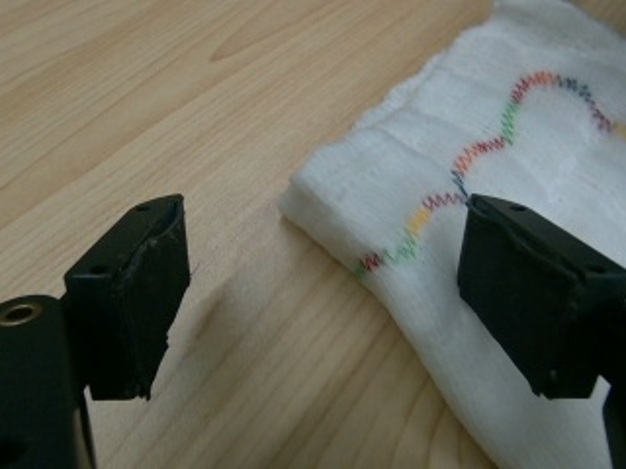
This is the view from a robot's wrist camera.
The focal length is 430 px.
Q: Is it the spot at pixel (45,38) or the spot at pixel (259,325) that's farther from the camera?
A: The spot at pixel (45,38)
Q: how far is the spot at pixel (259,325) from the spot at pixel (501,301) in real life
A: 6.0 centimetres
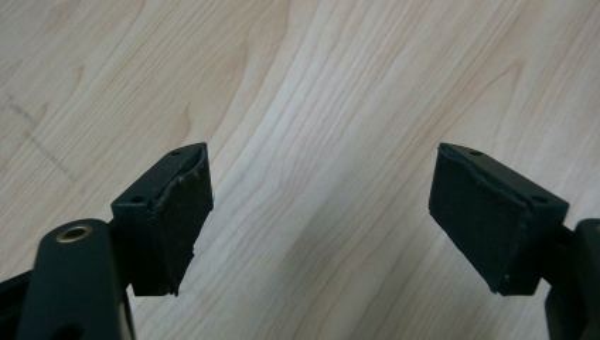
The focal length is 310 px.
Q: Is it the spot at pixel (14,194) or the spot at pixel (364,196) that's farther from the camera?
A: The spot at pixel (14,194)
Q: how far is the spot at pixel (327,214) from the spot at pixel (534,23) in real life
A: 13.2 centimetres
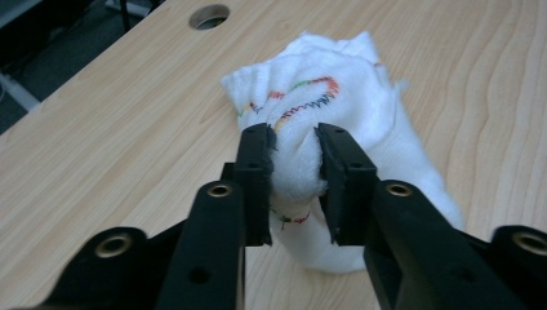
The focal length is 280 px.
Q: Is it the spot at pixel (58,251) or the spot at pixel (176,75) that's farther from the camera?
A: The spot at pixel (176,75)
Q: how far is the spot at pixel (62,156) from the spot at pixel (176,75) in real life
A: 12.4 centimetres
